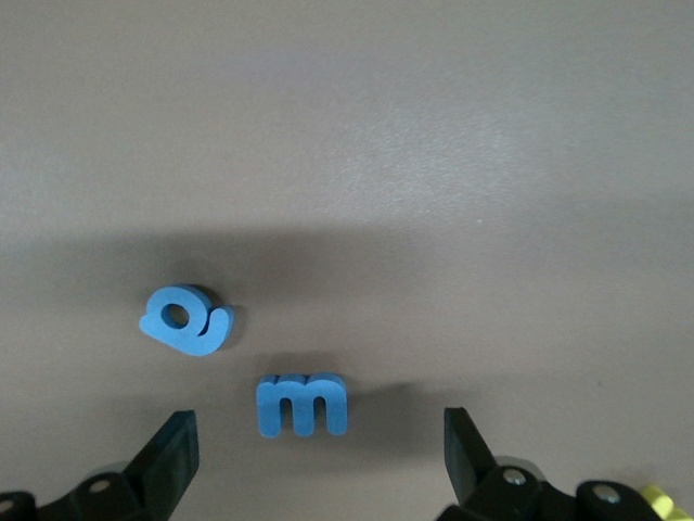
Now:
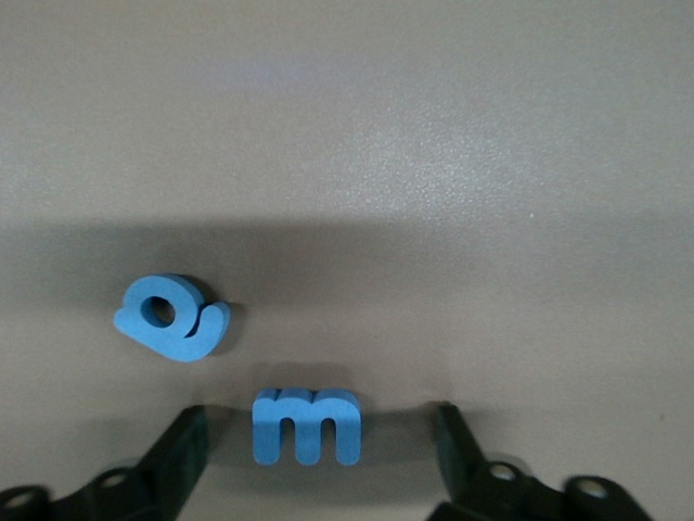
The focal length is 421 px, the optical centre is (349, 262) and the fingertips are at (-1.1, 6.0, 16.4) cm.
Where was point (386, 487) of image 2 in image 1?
[372, 453]
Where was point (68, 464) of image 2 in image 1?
[105, 439]
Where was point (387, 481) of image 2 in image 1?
[373, 447]
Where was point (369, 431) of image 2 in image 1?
[354, 406]
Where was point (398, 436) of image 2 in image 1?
[380, 409]
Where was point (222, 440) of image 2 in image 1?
[232, 417]
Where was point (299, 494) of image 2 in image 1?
[299, 461]
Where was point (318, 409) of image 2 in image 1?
[310, 390]
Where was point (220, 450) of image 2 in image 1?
[231, 426]
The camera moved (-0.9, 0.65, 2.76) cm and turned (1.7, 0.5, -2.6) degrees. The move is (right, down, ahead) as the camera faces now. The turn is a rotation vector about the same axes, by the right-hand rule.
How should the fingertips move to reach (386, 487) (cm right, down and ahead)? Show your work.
In image 1: (372, 453)
Lens distortion: small
Corrected for the turn = (372, 453) rotated by (-1.7, -0.5, 2.6) degrees = (360, 469)
Parallax in x = 360 - 386 = -26 px
Pixels from centre = 360 - 349 = 11 px
Depth = (focal length * move right - pixels from centre * move ahead) / parallax = (421 * (-0.9) - 11 * 2.76) / (-26) = (-378.9 - 30.36) / (-26) = -409.26 / (-26) = 15.7 cm
Right of the camera = (x - centre x) * depth / focal length = (386 - 349) * 15.7 / 421 = 1.4 cm
Down from the camera = (y - centre y) * depth / focal length = (487 - 262) * 15.7 / 421 = 8.4 cm
Offset = (right, down, depth) - fingertips = (1.4, 8.4, 15.7) - (-1.1, 6.0, 16.4) = (2.5, 2.4, -0.7) cm
Would the fingertips close on that exact spot? no
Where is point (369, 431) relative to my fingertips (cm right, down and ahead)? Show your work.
In image 1: (354, 406)
Lens distortion: small
Corrected for the turn = (354, 406) rotated by (-1.7, -0.5, 2.6) degrees = (343, 420)
Parallax in x = 343 - 369 = -26 px
Pixels from centre = 343 - 349 = -6 px
Depth = (focal length * move right - pixels from centre * move ahead) / parallax = (421 * (-0.9) - (-6) * 2.76) / (-26) = (-378.9 - (-16.56)) / (-26) = -362.34 / (-26) = 13.9 cm
Right of the camera = (x - centre x) * depth / focal length = (369 - 349) * 13.9 / 421 = 0.7 cm
Down from the camera = (y - centre y) * depth / focal length = (431 - 262) * 13.9 / 421 = 5.6 cm
Offset = (right, down, depth) - fingertips = (0.7, 5.6, 13.9) - (-1.1, 6.0, 16.4) = (1.8, -0.4, -2.5) cm
Would the fingertips close on that exact spot? yes
